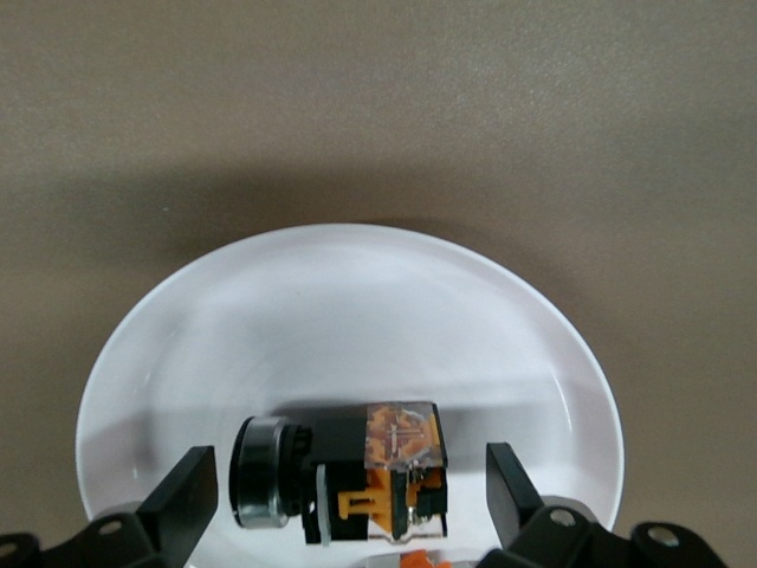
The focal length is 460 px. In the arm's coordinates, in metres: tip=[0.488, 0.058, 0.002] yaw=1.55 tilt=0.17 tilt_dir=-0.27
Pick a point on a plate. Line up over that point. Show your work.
Plate: pixel (290, 320)
Going straight down, the gripper lands at: (350, 452)
Gap right in the image ~ -0.020 m
Gap up in the image ~ 0.049 m
Image right, in the arm's axes = (cos(yaw), sin(yaw)) = (cos(1.55), sin(1.55)) = (0.021, 1.000)
Image up, in the arm's axes = (-sin(yaw), cos(yaw)) = (-1.000, 0.021)
Move = gap right * image right + gap up * image up = -0.020 * (0.021, 1.000) + 0.049 * (-1.000, 0.021) = (-0.049, -0.019) m
New position = tip + move = (0.488, 0.058) + (-0.049, -0.019) = (0.439, 0.039) m
Length of the move = sqrt((-0.049)**2 + (-0.019)**2) = 0.053 m
Already lined up (within 0.02 m)? 0.053 >= 0.02, so no
